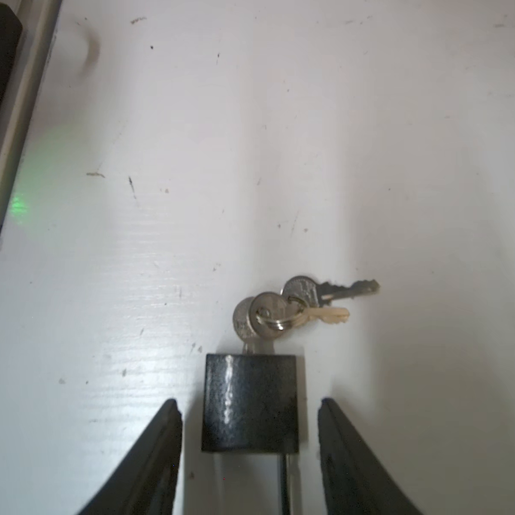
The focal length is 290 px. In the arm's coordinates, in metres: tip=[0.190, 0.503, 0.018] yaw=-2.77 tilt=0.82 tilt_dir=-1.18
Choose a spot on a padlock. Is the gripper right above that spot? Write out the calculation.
Padlock: pixel (250, 392)
Where the gripper would land: (246, 414)
Offset right in the picture ≈ 0.001 m
Offset up in the picture ≈ 0.006 m
Picture right, in the arm's axes = (cos(yaw), sin(yaw)) = (cos(-2.77), sin(-2.77)) = (-0.932, -0.363)
Picture up, in the arm's axes = (-sin(yaw), cos(yaw)) = (0.363, -0.932)
Move = offset right × picture right + offset up × picture up = 0.001 × (-0.932, -0.363) + 0.006 × (0.363, -0.932) = (0.001, -0.006) m
New position = tip + move = (0.190, 0.503) + (0.001, -0.006) = (0.191, 0.497) m
Distance to move = √(0.001² + (-0.006)²) = 0.006 m
Lined up (within 0.02 m)? 0.006 < 0.02, so yes
